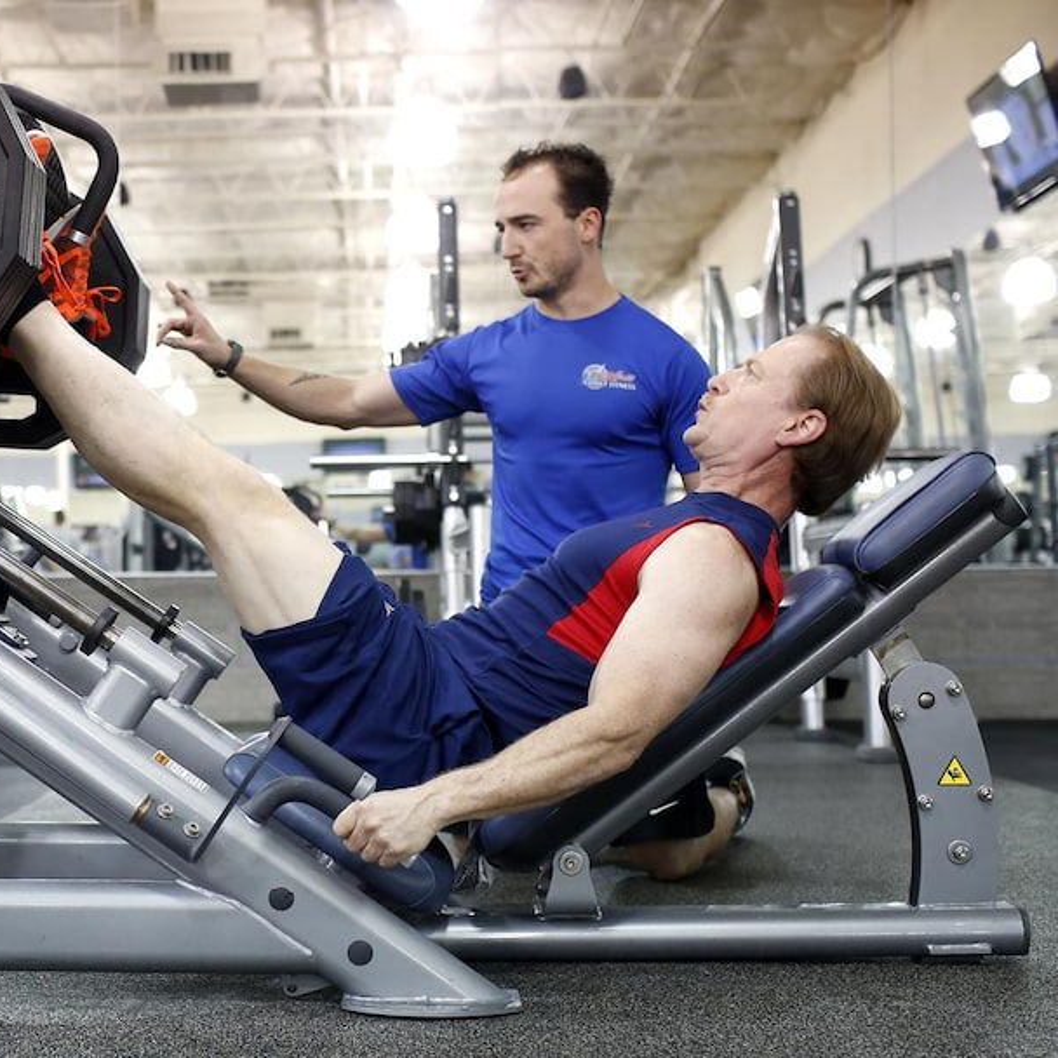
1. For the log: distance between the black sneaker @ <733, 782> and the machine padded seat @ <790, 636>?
Straight line: 0.86 m.
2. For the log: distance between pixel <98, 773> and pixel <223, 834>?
Straight line: 0.17 m.
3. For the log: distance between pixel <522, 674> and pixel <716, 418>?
Straight line: 0.43 m.
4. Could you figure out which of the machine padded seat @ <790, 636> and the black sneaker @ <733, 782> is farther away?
The black sneaker.
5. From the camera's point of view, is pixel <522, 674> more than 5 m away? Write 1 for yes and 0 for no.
0
